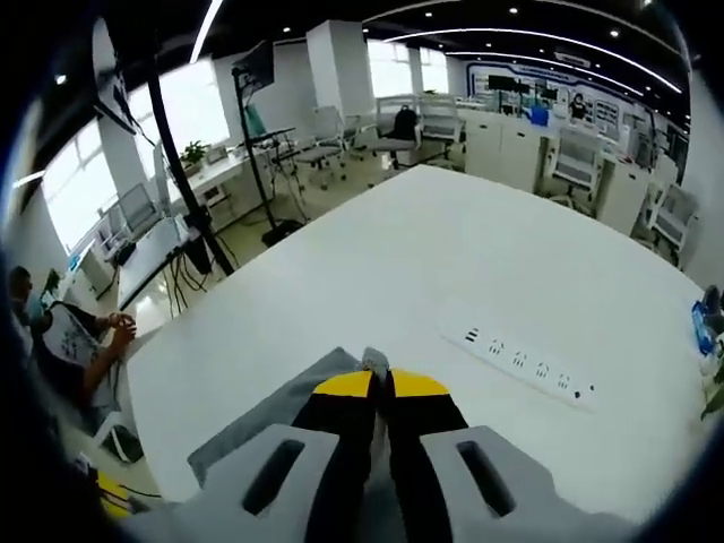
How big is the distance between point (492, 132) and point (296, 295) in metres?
2.392

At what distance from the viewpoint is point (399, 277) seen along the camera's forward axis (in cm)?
44.1

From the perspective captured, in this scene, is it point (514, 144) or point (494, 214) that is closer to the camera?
point (494, 214)

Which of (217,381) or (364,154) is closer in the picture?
(217,381)

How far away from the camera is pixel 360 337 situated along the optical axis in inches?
13.91

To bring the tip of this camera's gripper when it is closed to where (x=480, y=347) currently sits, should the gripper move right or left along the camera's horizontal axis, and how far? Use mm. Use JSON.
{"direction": "right", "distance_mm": 141}

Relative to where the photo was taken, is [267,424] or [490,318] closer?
[267,424]

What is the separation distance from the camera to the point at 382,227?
1.879 feet

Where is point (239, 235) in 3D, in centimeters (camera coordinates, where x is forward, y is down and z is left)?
(220.2, -29.8, 141.5)

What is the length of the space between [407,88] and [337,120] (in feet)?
11.219

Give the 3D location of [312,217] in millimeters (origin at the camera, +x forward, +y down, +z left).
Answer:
(2178, -439, 587)

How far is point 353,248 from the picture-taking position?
0.522 m

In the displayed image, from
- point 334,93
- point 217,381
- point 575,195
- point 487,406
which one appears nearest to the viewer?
point 487,406

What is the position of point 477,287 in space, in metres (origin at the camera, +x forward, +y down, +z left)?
(0.398, 0.041, -0.182)

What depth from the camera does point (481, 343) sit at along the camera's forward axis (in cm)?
31.7

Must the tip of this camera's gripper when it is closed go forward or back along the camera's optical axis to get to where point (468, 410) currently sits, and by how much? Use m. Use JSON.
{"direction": "forward", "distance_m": 0.119}

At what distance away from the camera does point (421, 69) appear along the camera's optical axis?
4.617 m

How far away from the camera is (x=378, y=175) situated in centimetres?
278.4

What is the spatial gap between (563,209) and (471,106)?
15.105ft

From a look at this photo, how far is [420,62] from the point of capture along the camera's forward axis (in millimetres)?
4508

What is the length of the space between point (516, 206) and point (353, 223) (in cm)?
46.9

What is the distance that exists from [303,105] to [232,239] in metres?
3.175

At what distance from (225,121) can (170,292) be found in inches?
118.11

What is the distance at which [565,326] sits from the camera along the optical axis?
11.93 inches

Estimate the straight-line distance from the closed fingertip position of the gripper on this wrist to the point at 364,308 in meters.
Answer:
0.269

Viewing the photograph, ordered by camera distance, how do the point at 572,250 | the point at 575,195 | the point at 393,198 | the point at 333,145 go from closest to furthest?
the point at 572,250
the point at 393,198
the point at 575,195
the point at 333,145

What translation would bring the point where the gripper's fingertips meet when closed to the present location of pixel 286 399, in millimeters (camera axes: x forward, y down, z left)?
(152, 134, 135)
